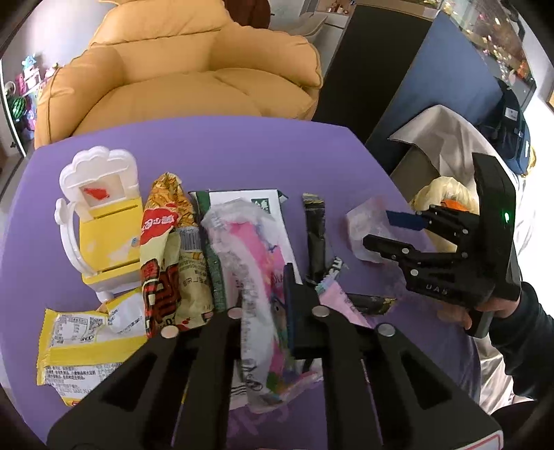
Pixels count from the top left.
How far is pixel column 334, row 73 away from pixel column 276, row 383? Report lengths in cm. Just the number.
98.2

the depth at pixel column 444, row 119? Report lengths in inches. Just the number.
16.6

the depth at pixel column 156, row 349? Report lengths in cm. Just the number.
5.5

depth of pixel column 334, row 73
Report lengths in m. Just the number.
0.717

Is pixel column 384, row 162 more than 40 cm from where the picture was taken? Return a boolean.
true

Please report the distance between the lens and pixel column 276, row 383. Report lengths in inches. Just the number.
2.8

